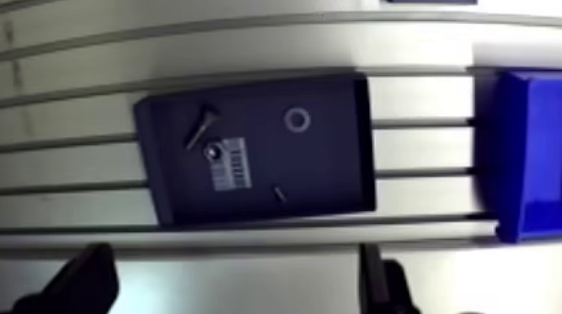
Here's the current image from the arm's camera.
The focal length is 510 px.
[request] When you look at this picture and think about how far things are from the camera, which would you say is nearer, the point at [388, 103] or the point at [226, 290]?
[reply] the point at [388, 103]
[request] For this image, determine the depth of the point at [20, 272].
[reply] around 0.530 m
[request] I'd like to know the distance between the point at [388, 103] and the point at [331, 189].
[reply] around 0.098 m
[request] Find the distance between the point at [40, 66] and the camera.
[reply] around 0.465 m
